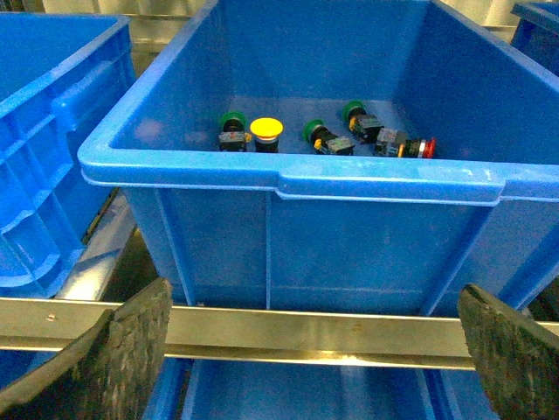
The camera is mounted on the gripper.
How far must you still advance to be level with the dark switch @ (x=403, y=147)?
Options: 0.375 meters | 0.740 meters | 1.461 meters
0.375 meters
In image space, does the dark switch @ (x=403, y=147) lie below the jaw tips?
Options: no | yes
no
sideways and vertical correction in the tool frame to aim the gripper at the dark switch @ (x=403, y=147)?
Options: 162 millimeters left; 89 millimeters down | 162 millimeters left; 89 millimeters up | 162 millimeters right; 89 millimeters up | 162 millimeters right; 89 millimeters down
162 millimeters right; 89 millimeters down
